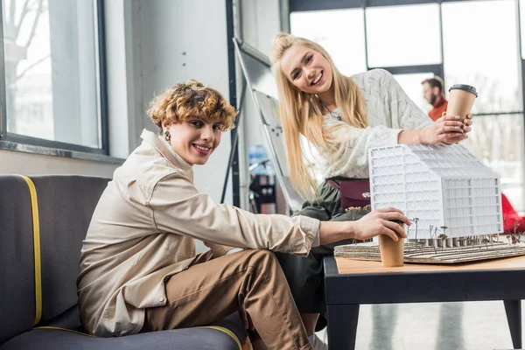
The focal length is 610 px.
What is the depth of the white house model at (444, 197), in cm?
138.6
